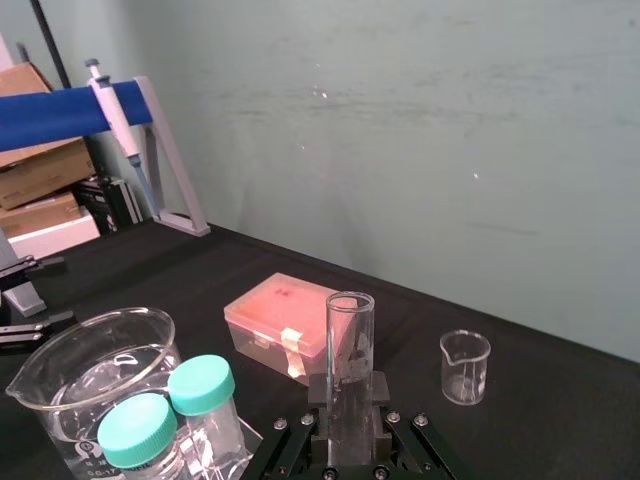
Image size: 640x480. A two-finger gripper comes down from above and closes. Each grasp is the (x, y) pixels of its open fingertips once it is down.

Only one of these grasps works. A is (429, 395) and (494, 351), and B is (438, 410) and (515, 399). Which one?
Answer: A

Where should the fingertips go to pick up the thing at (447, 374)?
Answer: [[427, 366], [500, 377]]

